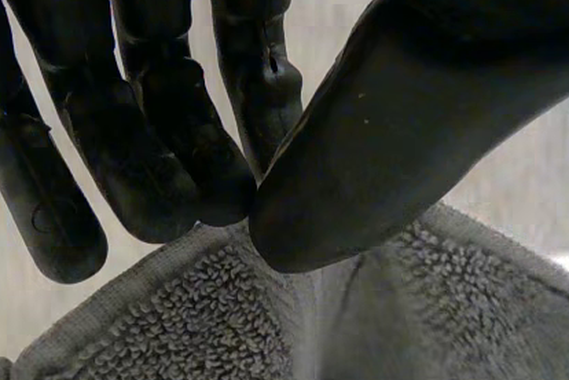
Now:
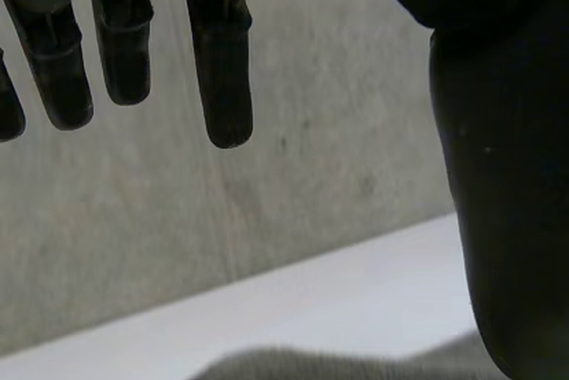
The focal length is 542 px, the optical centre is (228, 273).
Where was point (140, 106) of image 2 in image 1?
hidden
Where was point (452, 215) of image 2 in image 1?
hidden
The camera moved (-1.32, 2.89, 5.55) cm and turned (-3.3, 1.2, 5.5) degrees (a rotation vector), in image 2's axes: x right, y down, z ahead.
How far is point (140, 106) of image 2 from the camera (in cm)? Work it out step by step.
In image 1: hidden, so can't triangulate
Depth ≈ 59.1 cm
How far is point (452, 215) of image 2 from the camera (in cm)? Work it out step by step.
In image 1: hidden, so can't triangulate
Depth ≈ 77.7 cm
